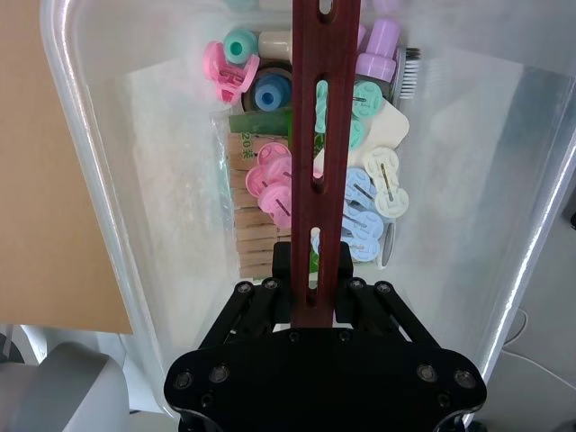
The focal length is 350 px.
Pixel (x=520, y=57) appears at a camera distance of 9 in.
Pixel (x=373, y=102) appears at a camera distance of 10 in.
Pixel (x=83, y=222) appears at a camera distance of 15 in.
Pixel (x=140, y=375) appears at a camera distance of 29 in.
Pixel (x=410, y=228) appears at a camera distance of 13 in.
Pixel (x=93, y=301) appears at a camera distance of 18 in.
